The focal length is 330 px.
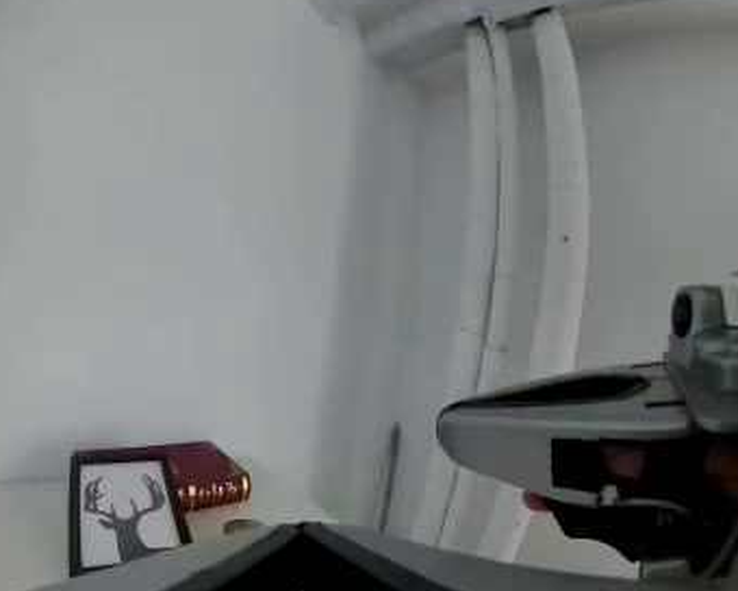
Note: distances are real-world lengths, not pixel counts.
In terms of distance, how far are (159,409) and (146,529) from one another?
0.859ft

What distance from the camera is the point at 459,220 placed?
1034 millimetres

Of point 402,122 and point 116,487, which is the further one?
point 402,122

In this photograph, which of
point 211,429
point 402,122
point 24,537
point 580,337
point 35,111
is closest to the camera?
point 24,537

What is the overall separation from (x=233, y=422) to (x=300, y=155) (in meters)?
0.638

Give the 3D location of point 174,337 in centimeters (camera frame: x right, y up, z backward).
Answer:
(-35.3, -7.0, -52.5)

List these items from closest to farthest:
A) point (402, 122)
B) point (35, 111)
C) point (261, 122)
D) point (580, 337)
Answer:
point (35, 111)
point (261, 122)
point (580, 337)
point (402, 122)

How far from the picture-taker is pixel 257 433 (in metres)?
0.656

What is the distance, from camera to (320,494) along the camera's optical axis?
801 millimetres

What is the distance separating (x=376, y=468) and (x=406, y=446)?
0.126m

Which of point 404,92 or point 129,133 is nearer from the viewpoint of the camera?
point 129,133

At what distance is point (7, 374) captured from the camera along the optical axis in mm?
299

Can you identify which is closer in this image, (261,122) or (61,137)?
(61,137)

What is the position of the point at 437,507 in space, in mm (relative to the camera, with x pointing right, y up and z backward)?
(183, -487, -684)

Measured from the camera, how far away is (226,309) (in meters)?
0.610

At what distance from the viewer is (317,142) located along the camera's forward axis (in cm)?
80.4

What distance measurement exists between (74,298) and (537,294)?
0.855m

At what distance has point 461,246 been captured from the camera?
101.4 centimetres

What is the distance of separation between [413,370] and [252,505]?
685 mm

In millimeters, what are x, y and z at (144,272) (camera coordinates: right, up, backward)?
(-385, 53, -488)

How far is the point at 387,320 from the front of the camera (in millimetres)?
1009

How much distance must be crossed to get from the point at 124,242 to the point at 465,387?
0.742 metres

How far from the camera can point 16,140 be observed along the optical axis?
318mm
